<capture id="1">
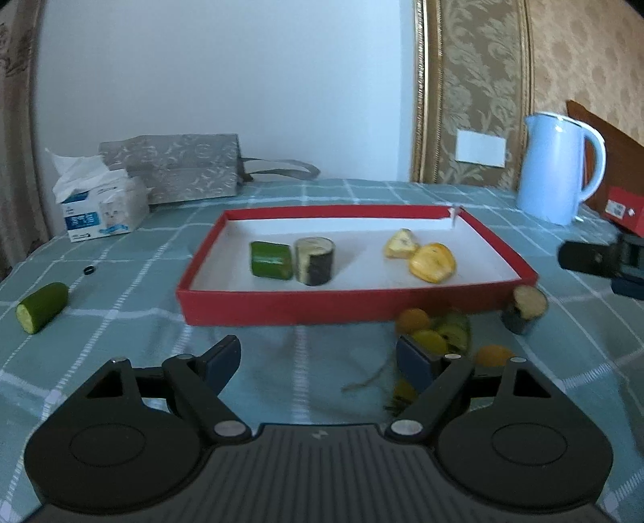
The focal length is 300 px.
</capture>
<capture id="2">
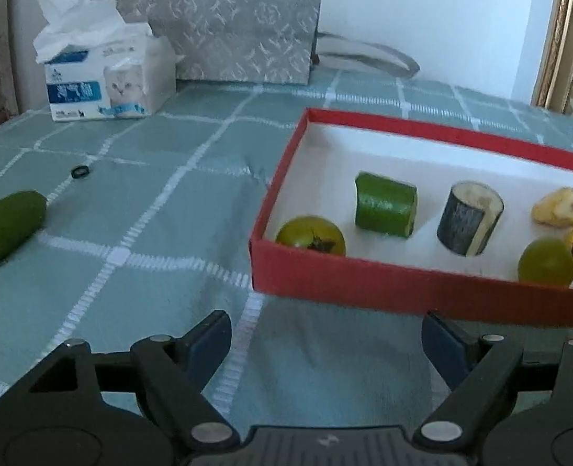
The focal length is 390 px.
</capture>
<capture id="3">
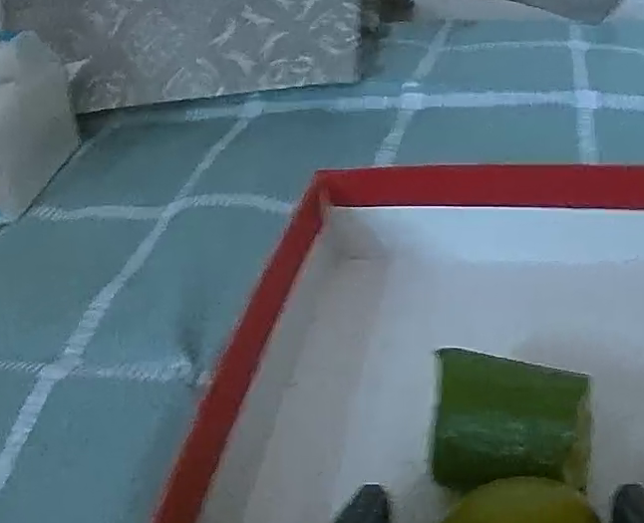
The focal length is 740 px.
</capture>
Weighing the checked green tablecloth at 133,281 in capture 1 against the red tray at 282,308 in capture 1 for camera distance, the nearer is the red tray.
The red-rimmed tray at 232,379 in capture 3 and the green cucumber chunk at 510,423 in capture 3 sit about seventy-three millimetres from each other.
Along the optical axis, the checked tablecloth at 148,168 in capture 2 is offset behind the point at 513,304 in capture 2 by one hundred thirty millimetres.
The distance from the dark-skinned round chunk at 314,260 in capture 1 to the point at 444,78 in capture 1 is seven hundred four millimetres.
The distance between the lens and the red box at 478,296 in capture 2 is one hundred seventy millimetres.
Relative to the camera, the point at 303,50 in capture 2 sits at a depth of four hundred fifty-nine millimetres.
